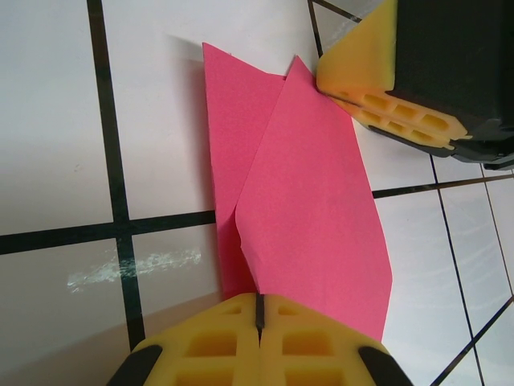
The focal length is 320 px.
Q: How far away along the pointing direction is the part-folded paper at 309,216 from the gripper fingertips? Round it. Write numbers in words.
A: Four centimetres
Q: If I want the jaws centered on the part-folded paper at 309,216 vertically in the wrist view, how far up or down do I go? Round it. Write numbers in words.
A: One centimetre up
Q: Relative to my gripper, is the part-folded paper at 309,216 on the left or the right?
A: Right
